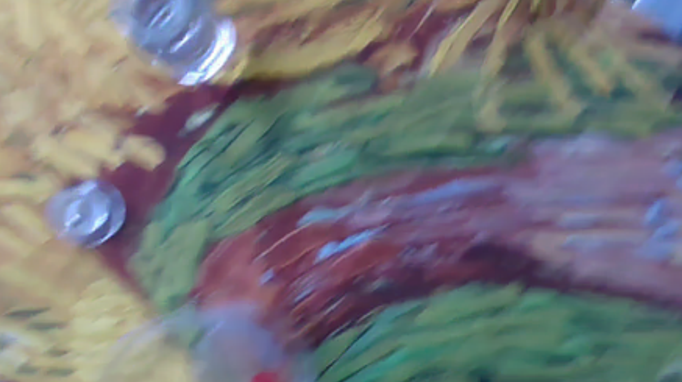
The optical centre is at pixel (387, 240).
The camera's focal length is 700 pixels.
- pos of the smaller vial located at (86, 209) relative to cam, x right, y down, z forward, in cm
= (-17.3, -1.8, 40.8)
